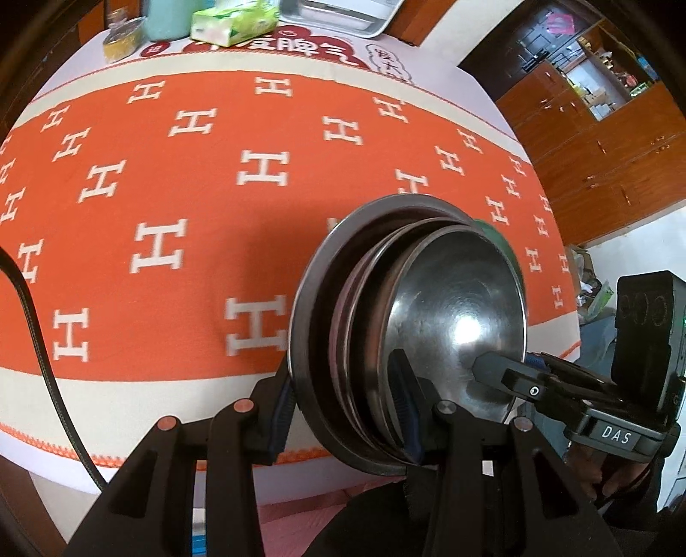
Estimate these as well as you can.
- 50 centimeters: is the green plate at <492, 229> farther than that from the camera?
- no
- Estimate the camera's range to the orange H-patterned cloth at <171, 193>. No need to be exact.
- 19 centimeters
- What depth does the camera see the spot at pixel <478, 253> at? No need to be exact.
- 12 centimeters
